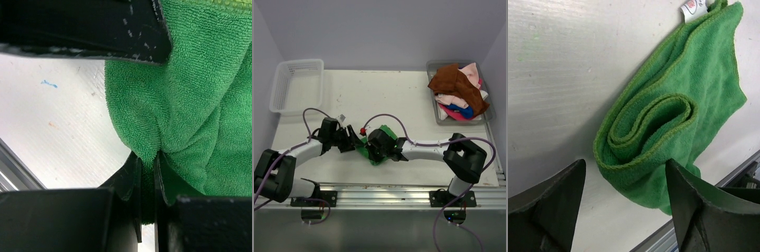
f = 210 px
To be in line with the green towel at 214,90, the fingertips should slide 36mm to the right.
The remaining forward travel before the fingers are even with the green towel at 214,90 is 6mm.
